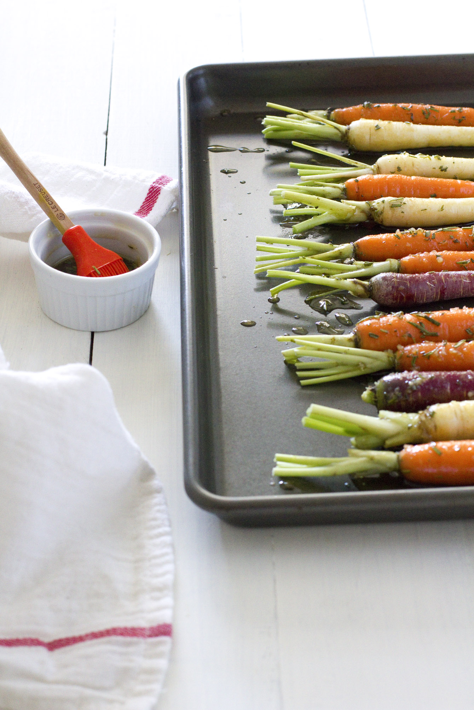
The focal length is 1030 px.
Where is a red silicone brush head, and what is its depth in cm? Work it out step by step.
Location: (92, 255)
Opposite edges: (64, 234), (118, 274)
Size in pixels = √((118 - 64)² + (274 - 234)²) = 67 px
Physical size ≈ 4.7 cm
Depth = focal length × physical size / size in pixels = 1030 × 4.7 / 67 = 72.3 cm
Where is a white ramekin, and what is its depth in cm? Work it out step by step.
Location: (97, 292)
Opposite edges: (40, 297), (161, 242)
Size in pixels = √((161 - 40)² + (297 - 242)²) = 133 px
Physical size ≈ 9.3 cm
Depth = focal length × physical size / size in pixels = 1030 × 9.3 / 133 = 72.0 cm
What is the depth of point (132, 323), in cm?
74.4
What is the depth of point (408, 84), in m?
0.943
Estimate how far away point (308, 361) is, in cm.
69.6
